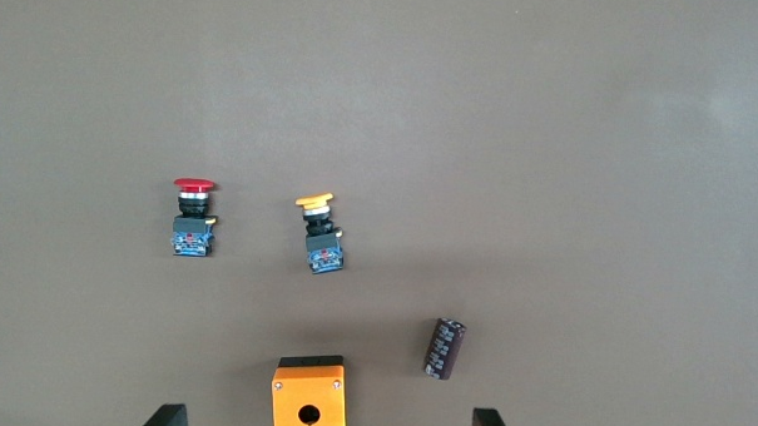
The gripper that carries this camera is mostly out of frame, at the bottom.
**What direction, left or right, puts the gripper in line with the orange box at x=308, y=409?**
left

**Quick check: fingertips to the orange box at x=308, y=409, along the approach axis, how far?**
roughly 12.8 in

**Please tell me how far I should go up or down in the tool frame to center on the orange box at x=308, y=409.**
down: 6.0 in

